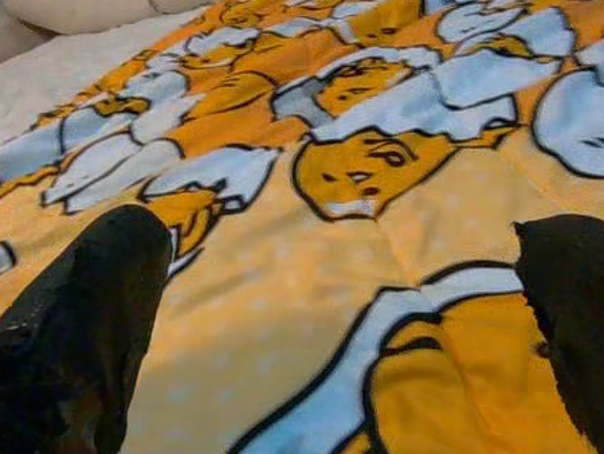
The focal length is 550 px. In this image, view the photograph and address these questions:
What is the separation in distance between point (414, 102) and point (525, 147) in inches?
5.26

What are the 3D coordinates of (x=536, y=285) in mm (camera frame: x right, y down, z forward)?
(42, 10, 98)

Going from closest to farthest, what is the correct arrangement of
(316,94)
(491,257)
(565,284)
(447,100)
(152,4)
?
1. (565,284)
2. (491,257)
3. (447,100)
4. (316,94)
5. (152,4)

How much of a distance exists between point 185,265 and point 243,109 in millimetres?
270

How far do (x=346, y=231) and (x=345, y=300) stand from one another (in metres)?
0.066

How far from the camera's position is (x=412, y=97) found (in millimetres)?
495

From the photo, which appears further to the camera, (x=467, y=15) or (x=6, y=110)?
(x=6, y=110)

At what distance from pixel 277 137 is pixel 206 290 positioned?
8.43 inches

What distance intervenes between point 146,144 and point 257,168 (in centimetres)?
19.9

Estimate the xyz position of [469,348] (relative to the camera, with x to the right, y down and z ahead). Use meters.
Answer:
(0.078, 0.056, 0.256)

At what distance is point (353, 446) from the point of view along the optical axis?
238 mm

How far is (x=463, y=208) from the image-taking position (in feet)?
1.128

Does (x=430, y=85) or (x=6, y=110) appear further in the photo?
(x=6, y=110)

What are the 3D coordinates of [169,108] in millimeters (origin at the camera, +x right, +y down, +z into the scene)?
(-166, -149, 680)

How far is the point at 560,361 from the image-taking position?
0.301 feet

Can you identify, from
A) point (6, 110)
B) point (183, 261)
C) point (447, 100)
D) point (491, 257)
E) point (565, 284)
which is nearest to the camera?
point (565, 284)

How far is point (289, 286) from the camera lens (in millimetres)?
330

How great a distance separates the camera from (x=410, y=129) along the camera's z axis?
1.480ft

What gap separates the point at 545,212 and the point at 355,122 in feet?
0.690

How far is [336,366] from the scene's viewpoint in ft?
0.887

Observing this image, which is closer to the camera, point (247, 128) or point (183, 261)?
point (183, 261)

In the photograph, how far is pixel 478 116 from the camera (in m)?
0.437

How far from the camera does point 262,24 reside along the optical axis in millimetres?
913
